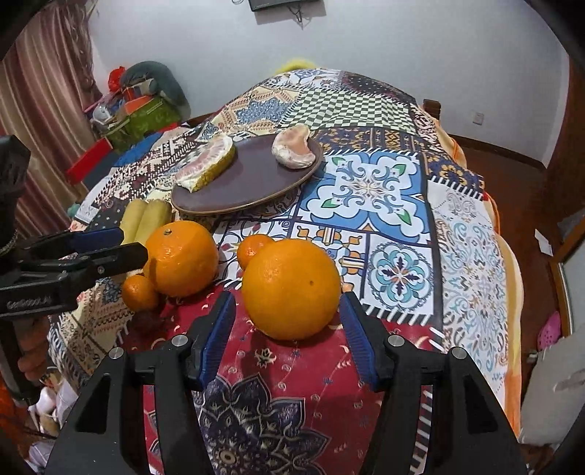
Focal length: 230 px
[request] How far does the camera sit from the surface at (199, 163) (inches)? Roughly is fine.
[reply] 11 in.
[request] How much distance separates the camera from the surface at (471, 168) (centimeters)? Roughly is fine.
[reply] 102 cm.
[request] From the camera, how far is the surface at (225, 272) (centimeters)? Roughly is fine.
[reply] 19 cm.
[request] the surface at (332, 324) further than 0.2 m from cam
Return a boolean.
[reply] False
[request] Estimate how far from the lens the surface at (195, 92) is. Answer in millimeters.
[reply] 1324 mm.
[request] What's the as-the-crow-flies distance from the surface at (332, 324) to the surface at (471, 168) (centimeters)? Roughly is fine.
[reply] 154 cm.
